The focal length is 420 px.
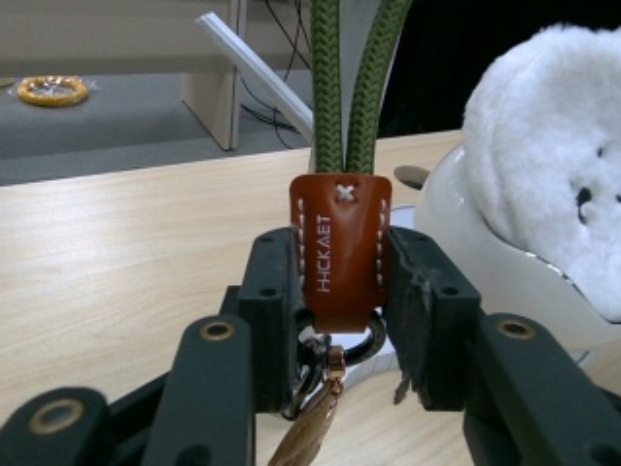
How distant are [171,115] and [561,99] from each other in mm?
1827

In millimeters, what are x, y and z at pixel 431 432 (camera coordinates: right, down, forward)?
(61, 100, 210)

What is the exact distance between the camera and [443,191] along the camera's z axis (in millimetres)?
222

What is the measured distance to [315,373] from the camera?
0.301ft

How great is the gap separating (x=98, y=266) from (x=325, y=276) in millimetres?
209

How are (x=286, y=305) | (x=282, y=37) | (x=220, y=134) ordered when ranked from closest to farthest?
1. (x=286, y=305)
2. (x=282, y=37)
3. (x=220, y=134)

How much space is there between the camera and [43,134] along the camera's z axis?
1.538 meters

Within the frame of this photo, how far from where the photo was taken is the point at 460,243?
0.207m

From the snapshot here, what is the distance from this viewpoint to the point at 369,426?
0.680 ft

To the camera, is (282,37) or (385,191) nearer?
(385,191)

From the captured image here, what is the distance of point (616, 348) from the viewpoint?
0.279 metres

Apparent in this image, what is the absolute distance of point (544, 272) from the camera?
18.5cm

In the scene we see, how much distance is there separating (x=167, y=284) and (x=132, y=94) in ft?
6.325

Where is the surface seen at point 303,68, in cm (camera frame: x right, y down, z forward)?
(-2.6, -60.3, 154.8)

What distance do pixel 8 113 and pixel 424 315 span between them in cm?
199.2

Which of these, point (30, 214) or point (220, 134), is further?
point (220, 134)

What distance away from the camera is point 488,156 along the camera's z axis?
0.187 m
